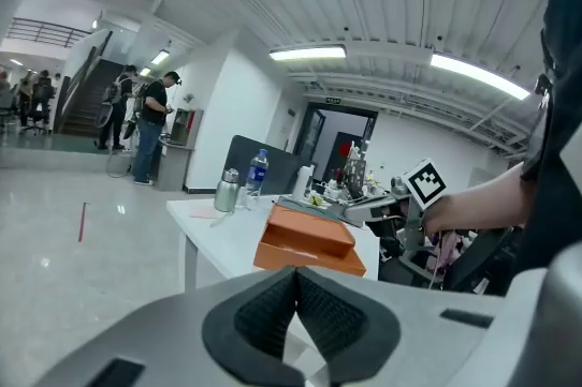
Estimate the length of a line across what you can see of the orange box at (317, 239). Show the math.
Actual size ≈ 24.8 cm
Edges: (262, 235), (355, 243)
Size in the image = √((355 − 262)² + (243 − 235)²) = 93 px
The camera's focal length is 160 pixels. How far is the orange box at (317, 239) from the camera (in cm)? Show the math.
Distance from the camera = focal length × actual size / size in the image = 160 × 24.8 / 93 = 42.7 cm
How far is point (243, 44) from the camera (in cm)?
204.6
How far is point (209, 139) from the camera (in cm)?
229.6
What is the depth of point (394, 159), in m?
3.06
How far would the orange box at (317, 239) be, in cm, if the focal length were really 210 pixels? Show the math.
Distance from the camera = focal length × actual size / size in the image = 210 × 24.8 / 93 = 56.0 cm
